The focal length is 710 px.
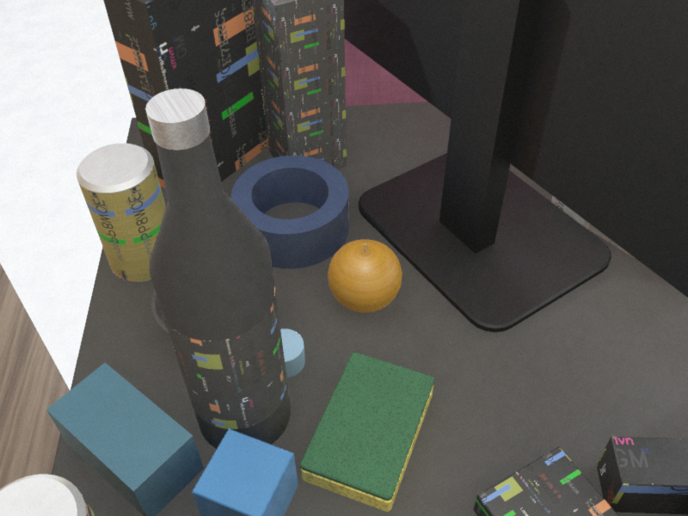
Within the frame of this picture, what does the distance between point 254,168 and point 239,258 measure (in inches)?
12.42

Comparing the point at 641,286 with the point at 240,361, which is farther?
the point at 641,286

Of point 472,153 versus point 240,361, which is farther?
point 472,153

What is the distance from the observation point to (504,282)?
26.08 inches

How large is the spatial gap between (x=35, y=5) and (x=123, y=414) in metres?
2.530

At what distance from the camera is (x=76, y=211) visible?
1.850m

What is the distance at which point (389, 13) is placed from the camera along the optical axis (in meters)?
0.685

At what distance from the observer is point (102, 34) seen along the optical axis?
2463 mm

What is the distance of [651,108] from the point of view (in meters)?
0.476

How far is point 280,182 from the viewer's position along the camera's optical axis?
734 mm

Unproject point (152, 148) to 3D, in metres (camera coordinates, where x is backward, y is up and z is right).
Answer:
(-0.736, 0.114, -0.199)

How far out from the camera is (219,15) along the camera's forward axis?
66.6 centimetres

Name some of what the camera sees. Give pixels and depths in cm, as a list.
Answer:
- monitor (547, 119): 56.4 cm
- can (124, 205): 60.8 cm
- bottle (215, 284): 41.8 cm

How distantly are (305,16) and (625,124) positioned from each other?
11.88 inches

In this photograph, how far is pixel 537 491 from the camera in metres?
0.506

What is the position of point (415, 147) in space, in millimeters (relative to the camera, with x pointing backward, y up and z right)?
(-818, 127, 83)

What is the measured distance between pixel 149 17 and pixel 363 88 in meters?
0.409

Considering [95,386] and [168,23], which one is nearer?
[95,386]
